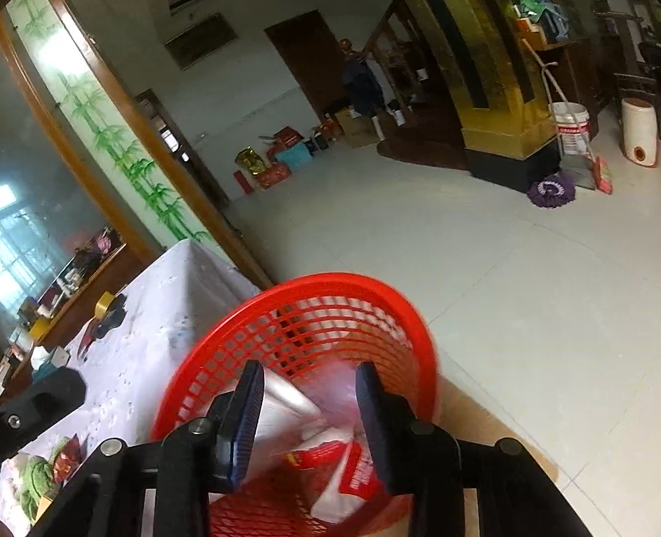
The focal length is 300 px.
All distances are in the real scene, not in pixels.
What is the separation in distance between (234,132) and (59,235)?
11.783 ft

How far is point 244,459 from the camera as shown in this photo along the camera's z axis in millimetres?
71

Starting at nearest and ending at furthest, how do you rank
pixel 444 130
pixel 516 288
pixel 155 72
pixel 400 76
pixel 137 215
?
1. pixel 137 215
2. pixel 516 288
3. pixel 444 130
4. pixel 400 76
5. pixel 155 72

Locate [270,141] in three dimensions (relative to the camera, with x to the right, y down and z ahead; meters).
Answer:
(-0.825, -1.840, 4.026)

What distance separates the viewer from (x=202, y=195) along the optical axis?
95.0 centimetres

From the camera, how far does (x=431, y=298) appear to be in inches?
48.89

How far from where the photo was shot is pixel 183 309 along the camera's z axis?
403 millimetres

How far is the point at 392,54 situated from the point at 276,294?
3.084m

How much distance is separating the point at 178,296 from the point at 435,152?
218.8 centimetres

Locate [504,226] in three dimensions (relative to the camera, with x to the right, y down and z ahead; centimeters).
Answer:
(88.1, -22.5, 133.6)

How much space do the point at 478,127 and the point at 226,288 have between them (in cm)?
160.8

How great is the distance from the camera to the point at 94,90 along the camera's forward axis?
0.702m

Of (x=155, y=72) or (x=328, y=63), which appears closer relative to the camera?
(x=155, y=72)

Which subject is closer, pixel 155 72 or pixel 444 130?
pixel 444 130

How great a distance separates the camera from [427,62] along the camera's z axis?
2.331 metres

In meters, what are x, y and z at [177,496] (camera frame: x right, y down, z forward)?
(-0.033, 0.049, 0.045)

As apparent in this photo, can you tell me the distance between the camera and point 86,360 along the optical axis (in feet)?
1.584

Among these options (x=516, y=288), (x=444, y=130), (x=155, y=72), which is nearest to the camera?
(x=516, y=288)

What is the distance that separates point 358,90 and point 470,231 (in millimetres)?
1817

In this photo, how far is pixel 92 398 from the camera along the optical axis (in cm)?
33.9

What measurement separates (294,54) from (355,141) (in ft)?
6.447

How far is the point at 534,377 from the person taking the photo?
2.495 feet

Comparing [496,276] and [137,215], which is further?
[496,276]
